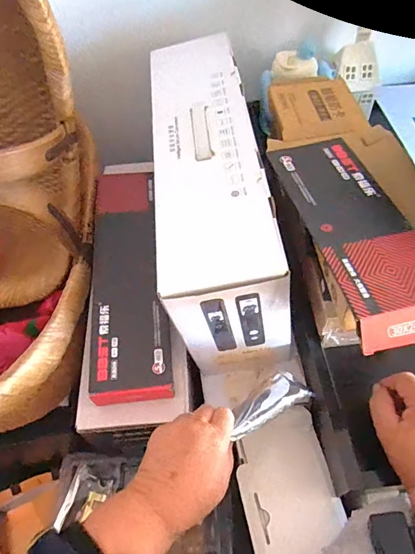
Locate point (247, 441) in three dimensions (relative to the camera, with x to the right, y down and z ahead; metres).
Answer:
(0.051, 0.212, 0.507)

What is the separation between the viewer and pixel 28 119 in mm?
747

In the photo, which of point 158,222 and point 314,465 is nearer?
point 158,222

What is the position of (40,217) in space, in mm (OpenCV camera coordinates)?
(-230, -82, 542)

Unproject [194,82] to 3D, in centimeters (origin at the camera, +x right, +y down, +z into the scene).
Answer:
(-1.9, -27.8, 56.2)

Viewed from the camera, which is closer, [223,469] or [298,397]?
[223,469]

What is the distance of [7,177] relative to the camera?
1.590ft

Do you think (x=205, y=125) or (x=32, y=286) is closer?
(x=205, y=125)

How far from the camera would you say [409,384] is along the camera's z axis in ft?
1.33

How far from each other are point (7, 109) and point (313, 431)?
29.72 inches

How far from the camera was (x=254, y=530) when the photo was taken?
445 millimetres

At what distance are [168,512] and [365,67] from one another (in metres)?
0.73

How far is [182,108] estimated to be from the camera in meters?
0.53

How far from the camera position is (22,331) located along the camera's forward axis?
2.106ft

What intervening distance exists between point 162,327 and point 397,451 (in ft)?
0.99

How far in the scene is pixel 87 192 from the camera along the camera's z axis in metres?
0.67

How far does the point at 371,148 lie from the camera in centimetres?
48.3

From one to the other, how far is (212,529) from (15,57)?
0.81 metres

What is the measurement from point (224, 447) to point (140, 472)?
0.271 ft

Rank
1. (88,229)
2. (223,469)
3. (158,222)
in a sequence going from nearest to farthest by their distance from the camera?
1. (223,469)
2. (158,222)
3. (88,229)

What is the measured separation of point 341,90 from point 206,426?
496mm

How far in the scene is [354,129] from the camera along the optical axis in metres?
0.51

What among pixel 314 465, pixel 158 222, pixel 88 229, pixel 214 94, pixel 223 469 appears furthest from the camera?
pixel 88 229
